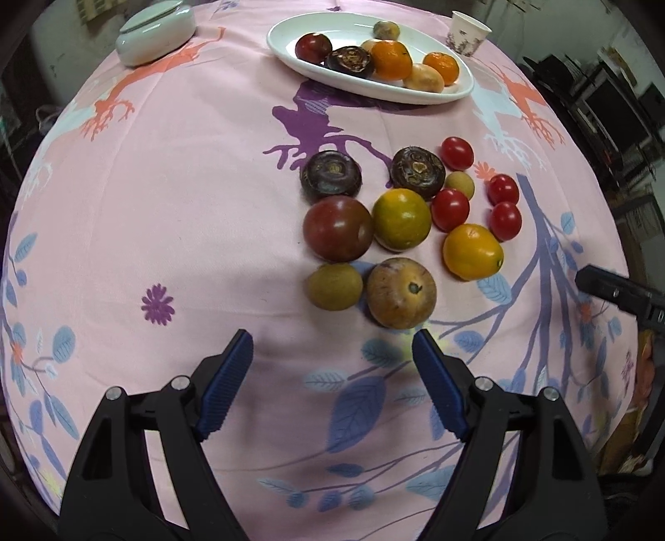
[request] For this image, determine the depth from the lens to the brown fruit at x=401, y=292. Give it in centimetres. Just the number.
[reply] 13.0
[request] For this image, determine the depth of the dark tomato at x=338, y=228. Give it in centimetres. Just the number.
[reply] 13.4
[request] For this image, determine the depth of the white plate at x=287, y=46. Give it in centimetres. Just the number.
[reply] 22.1
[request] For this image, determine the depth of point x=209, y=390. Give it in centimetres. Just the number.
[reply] 7.0
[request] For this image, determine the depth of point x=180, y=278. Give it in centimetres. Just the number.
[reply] 14.4
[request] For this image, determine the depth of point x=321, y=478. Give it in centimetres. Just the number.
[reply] 11.6
